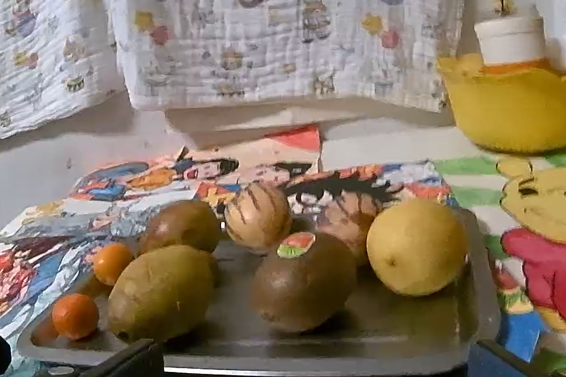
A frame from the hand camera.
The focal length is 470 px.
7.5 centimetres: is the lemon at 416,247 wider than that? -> No
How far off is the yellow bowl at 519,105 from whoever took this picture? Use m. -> 0.443 metres.
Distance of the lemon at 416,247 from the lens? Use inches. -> I'd say 9.8 inches.
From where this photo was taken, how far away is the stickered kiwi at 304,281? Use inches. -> 9.4 inches, roughly.
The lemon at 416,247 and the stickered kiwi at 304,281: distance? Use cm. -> They're about 6.2 centimetres apart.
